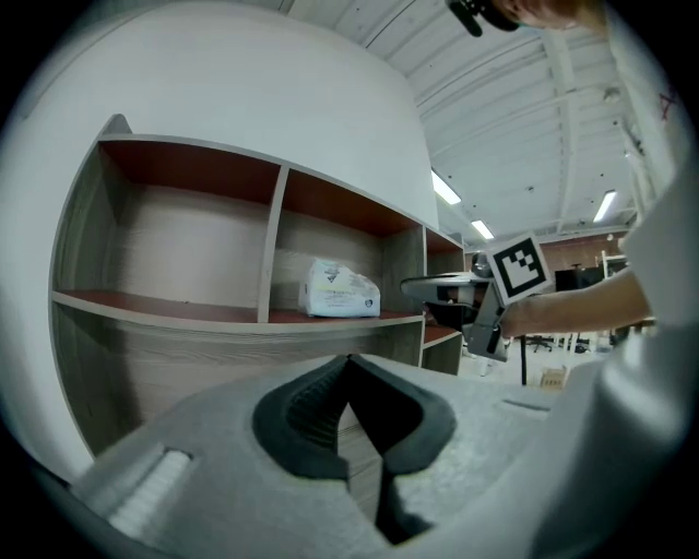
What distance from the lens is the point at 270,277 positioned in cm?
17.5

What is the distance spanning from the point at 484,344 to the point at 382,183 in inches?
19.60

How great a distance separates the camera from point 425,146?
27.46 inches

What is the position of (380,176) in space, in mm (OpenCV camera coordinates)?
(101, -323, 476)

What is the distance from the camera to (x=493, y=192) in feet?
6.99

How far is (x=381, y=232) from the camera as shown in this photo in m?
0.42

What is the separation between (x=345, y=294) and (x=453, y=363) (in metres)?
0.49

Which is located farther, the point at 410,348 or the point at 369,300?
the point at 410,348

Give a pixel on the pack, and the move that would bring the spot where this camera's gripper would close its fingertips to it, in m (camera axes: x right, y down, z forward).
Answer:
(341, 290), offset (-0.020, -0.031, 0.145)

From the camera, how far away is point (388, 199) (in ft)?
1.59

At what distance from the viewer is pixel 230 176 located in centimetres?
19.5

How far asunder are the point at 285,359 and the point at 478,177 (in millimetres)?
3127

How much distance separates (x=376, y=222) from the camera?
14.21 inches

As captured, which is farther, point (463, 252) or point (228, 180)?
point (463, 252)

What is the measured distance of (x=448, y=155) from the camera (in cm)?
165.6

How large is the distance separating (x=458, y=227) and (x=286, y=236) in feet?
14.80

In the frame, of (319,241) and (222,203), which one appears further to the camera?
(319,241)

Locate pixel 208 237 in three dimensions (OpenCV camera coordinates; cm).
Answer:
(-24.7, -6.9, 23.3)
